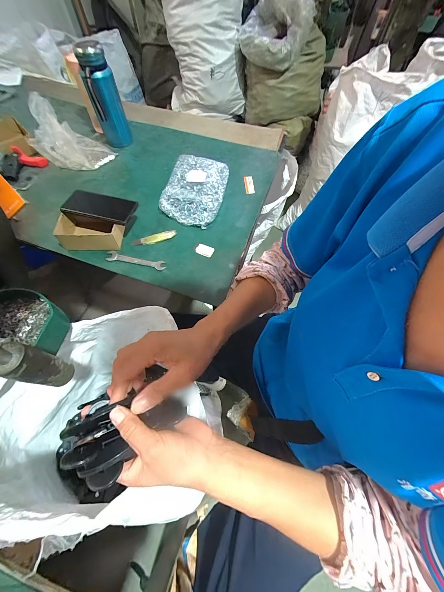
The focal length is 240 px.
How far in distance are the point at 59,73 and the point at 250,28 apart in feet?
2.580

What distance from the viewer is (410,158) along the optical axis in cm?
17.0

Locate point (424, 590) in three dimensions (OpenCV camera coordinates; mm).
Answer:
(162, 235, 188)

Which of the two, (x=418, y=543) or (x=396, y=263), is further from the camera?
(x=418, y=543)

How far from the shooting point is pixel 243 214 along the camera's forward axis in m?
0.647

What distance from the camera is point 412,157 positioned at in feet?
0.555

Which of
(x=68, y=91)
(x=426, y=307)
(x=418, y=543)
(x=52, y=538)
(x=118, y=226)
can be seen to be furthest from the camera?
(x=68, y=91)

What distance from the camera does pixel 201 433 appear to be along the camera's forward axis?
10.19 inches

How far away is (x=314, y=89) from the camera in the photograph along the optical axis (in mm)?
1159

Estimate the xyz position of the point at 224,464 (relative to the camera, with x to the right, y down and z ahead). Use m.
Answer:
(0.003, 0.174, 0.244)

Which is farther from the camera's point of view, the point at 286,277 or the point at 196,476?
the point at 286,277

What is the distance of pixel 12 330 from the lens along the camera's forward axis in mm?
366

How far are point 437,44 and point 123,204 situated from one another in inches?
47.44

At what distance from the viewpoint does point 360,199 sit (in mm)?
210

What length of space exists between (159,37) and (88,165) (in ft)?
5.290

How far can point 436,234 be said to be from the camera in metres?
0.151

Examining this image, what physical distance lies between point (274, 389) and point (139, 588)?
0.845 m

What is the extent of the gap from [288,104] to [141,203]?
3.835 ft

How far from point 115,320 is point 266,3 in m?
1.247

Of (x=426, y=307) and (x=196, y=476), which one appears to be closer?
(x=426, y=307)

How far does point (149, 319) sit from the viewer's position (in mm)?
451

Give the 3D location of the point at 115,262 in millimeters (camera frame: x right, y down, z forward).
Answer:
(-237, -75, 527)

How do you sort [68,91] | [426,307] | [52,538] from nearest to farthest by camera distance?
[426,307] → [52,538] → [68,91]
